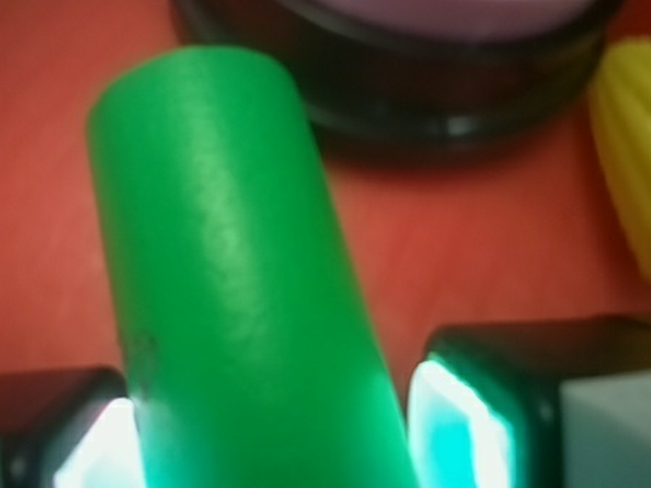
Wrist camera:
**Question:** Find the distance between the point at (15, 265) and the camera. [centimeters] No need to be exact.
**Answer:** 7

**Question:** Depth reading at the point at (62, 269) (centimeters)? No need to be exact.
**Answer:** 7

**Question:** From the camera, how far is the point at (535, 265) (centimeters)? No need to be exact.
**Answer:** 9

**Question:** camera to the point at (20, 262) distance pls
[centimeters] No need to be exact.
**Answer:** 7

**Question:** Let me know the depth of the point at (313, 123). [centimeters] No need to be exact.
**Answer:** 7

**Question:** What's the depth to the point at (380, 222) (centimeters)? No need to be exact.
**Answer:** 8

**Question:** From this vantage point, how far off is the point at (411, 35) (centimeters)? No need to be exact.
**Answer:** 6

